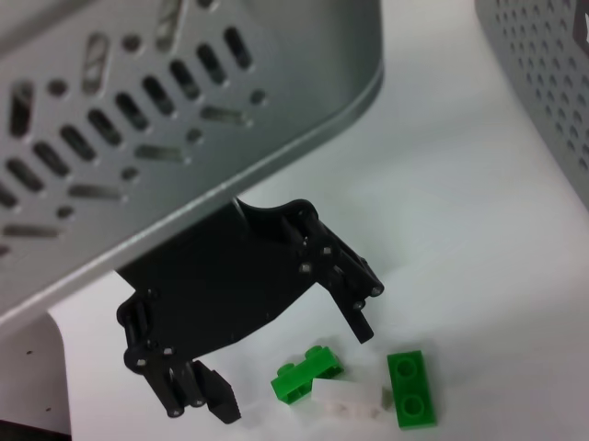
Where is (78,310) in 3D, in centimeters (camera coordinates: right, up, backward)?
(-12.7, -5.1, -32.3)

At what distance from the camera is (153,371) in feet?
0.649

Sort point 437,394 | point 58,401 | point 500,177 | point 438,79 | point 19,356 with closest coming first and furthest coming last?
point 437,394, point 500,177, point 438,79, point 19,356, point 58,401

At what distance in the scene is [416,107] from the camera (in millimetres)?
312

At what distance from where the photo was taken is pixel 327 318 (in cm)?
27.4

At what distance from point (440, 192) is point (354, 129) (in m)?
0.065

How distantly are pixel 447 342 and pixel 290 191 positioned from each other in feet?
0.390

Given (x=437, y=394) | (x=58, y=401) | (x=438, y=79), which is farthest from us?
(x=58, y=401)

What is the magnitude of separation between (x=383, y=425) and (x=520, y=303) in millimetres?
81

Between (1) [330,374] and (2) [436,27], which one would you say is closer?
(1) [330,374]

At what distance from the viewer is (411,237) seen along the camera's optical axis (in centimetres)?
27.9

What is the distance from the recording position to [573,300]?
0.243 metres

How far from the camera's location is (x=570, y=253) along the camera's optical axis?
0.829 feet

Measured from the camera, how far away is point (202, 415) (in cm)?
27.2

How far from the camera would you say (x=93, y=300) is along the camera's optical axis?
0.323 meters

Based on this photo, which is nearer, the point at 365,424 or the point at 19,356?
the point at 365,424

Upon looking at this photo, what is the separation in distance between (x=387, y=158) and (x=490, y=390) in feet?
0.422

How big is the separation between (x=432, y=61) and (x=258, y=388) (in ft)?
0.672

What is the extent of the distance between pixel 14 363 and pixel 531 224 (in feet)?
2.453

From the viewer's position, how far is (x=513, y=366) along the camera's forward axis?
24.0cm

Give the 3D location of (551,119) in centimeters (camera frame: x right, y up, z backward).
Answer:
(11.0, 4.5, -24.5)

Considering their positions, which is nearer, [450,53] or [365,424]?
[365,424]

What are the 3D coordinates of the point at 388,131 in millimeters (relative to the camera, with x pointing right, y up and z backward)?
(49, 51, -311)
